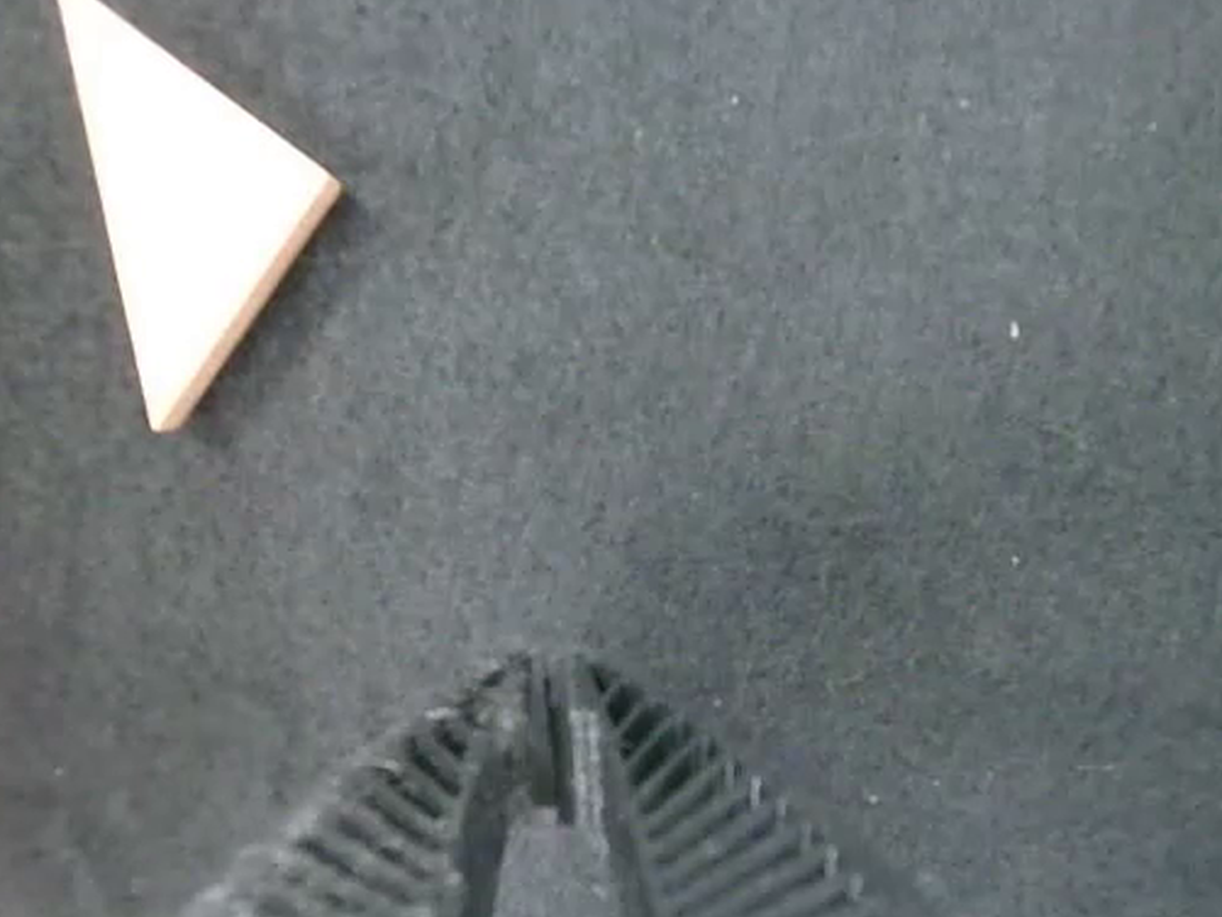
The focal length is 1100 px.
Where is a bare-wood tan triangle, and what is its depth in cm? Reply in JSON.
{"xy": [181, 186], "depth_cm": 12.0}
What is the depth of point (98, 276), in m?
0.13
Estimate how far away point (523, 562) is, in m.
0.14
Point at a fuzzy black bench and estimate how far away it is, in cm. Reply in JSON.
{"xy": [967, 332], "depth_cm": 13.2}
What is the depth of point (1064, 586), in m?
0.14
